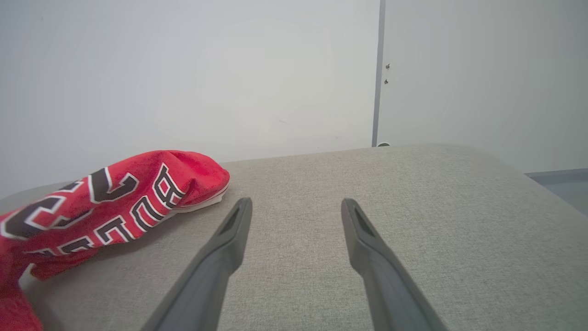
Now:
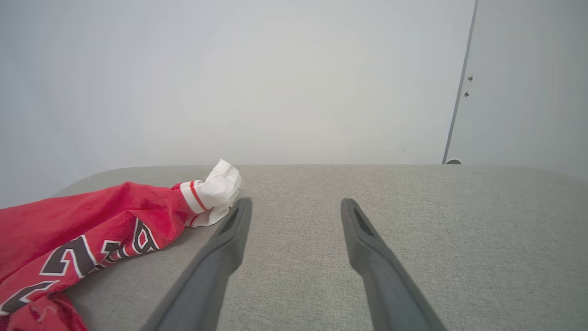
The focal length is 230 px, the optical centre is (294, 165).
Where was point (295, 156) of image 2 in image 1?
[234, 154]
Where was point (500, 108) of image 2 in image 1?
[416, 92]
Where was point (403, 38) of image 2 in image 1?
[322, 31]
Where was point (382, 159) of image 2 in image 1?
[318, 149]
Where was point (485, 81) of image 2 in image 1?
[400, 68]
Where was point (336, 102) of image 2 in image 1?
[267, 96]
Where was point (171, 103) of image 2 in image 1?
[89, 109]
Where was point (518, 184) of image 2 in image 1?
[424, 158]
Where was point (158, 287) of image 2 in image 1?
[65, 307]
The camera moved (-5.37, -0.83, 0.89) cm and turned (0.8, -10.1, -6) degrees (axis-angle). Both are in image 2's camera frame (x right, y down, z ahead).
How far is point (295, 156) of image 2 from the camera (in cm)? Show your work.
In image 1: (234, 154)
Lens distortion: small
With the camera's turn undone = (234, 154) rotated by (-0.8, 10.1, 6) degrees = (277, 154)
Shift in x = 277 − 295 = -18 px
Pixels from centre = 277 − 294 = -17 px
Depth = (focal length × move right − pixels from centre × move ahead) / shift = (230 × (-5.37) − (-17) × 0.89) / (-18) = (-1235.1 − (-15.13)) / (-18) = -1219.97 / (-18) = 67.8 cm
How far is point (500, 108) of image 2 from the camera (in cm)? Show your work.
In image 1: (416, 92)
Lens distortion: too large to triangulate
Depth ≈ 57.8 cm
